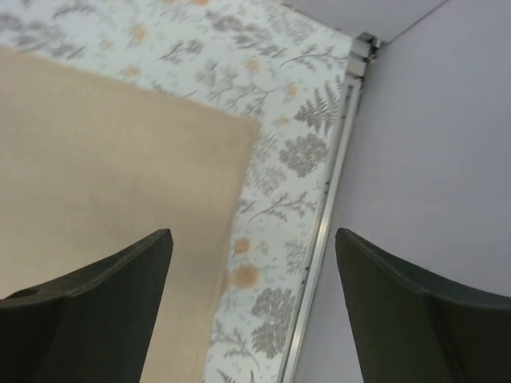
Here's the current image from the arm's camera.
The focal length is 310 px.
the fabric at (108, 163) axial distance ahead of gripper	169 mm
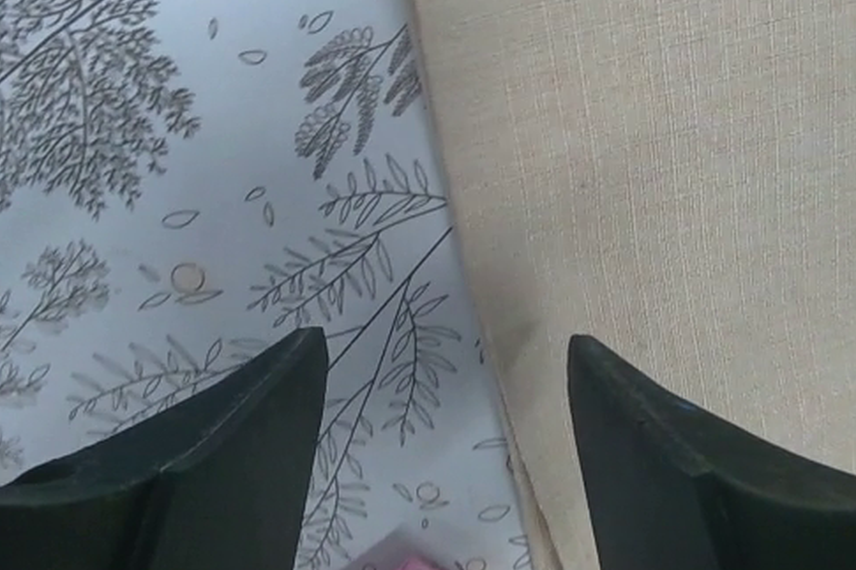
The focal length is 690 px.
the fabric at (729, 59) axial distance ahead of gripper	56 mm
